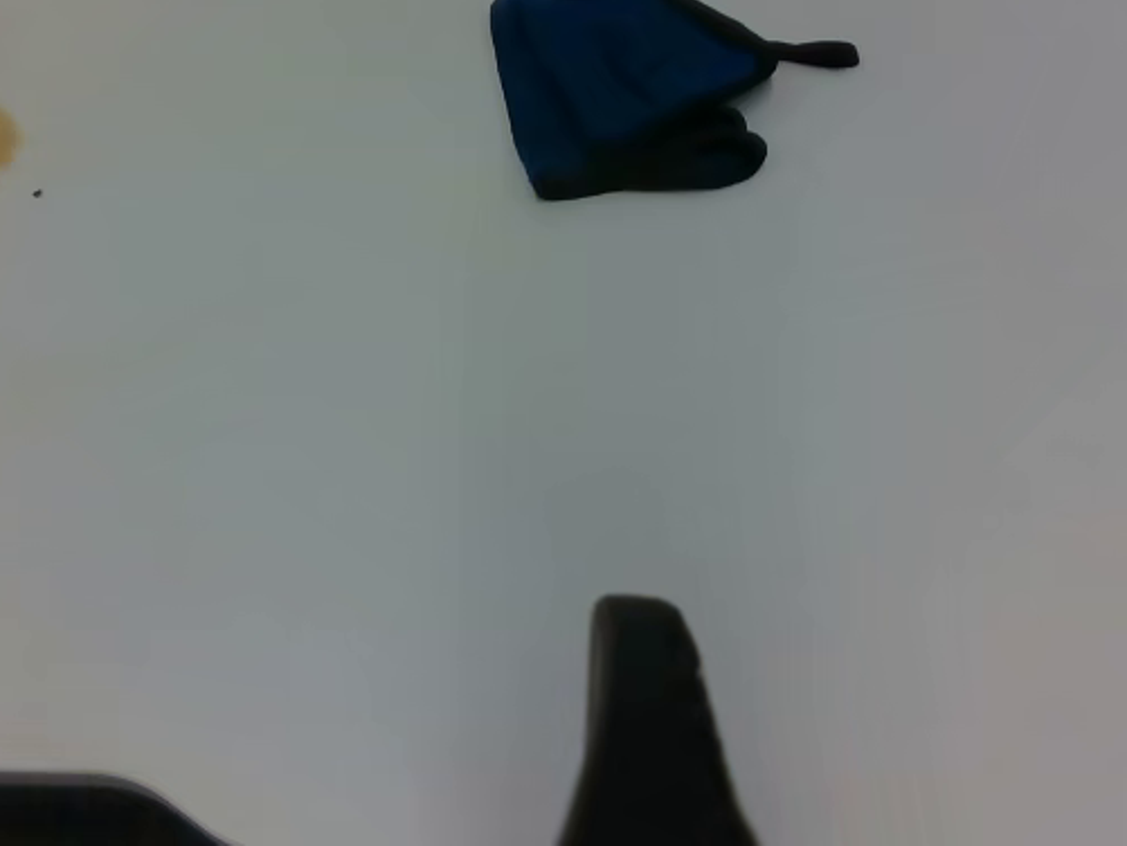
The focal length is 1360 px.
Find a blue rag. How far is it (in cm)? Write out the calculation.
Pixel: (619, 70)
Edge pixels: (499, 77), (856, 51)
Span in pixels = sqrt((856 - 499)**2 + (77 - 51)**2) = 358 px
True span ~ 16.1 cm
Distance = focal length * true span / span in pixels = 1360 * 16.1 / 358 = 61.2 cm
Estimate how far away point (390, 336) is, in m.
0.551
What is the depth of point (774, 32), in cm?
63.2
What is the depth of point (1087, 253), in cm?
55.8
